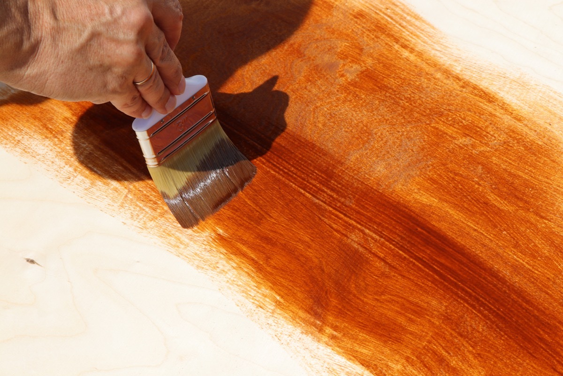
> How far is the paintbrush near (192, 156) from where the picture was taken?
675 mm
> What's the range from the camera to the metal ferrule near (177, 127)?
654 mm
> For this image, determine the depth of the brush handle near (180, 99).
645 mm
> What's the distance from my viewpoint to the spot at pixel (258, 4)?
811 mm
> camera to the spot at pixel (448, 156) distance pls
676 mm
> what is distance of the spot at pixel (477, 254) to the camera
623 mm
